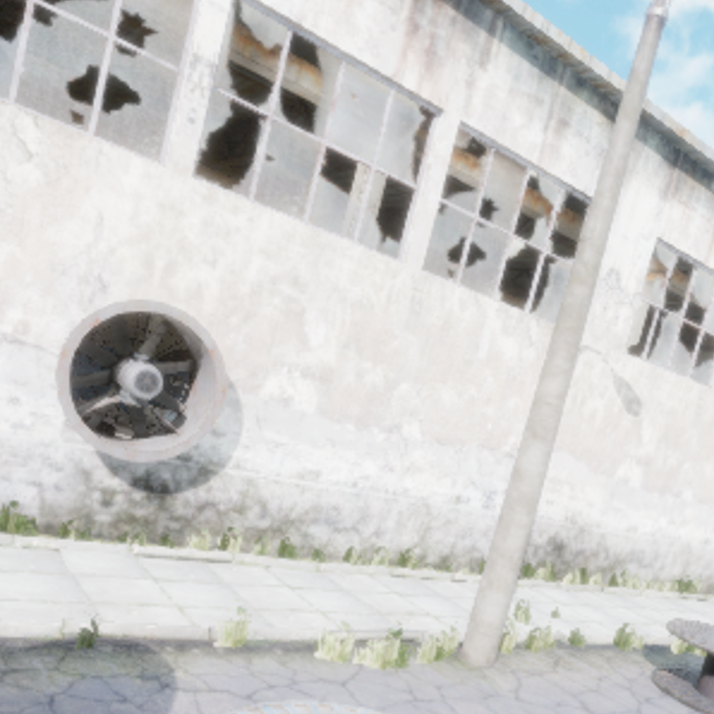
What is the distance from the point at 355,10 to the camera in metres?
12.9

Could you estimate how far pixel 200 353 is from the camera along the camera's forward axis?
12.1 m

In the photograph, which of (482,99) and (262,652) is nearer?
(262,652)

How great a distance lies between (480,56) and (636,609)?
11254mm

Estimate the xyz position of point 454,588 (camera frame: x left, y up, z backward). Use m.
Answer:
(-1.80, -4.30, -13.62)

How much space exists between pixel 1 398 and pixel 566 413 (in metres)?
10.5

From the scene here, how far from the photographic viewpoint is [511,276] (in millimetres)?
37423

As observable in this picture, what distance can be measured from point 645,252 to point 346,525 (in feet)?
29.4

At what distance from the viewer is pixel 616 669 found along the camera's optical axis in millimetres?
10701

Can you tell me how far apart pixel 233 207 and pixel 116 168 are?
64.1 inches

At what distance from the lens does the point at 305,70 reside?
15.8 metres

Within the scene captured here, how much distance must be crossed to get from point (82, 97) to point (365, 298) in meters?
19.1

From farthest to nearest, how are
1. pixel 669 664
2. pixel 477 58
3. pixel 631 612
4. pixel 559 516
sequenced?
pixel 559 516
pixel 631 612
pixel 477 58
pixel 669 664

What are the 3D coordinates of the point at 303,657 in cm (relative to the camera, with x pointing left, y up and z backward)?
(62, -350, -860)

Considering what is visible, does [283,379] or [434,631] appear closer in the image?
[434,631]

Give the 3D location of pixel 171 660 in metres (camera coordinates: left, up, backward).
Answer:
(1.88, -3.14, -7.82)

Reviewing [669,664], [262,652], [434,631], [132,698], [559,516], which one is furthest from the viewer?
[559,516]

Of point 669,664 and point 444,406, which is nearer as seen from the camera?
point 669,664

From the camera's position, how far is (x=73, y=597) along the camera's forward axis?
9059 mm

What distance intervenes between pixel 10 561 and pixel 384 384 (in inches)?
256

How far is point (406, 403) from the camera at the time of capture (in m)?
14.1

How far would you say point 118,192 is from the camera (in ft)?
37.7

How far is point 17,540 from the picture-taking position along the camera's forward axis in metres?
10.5
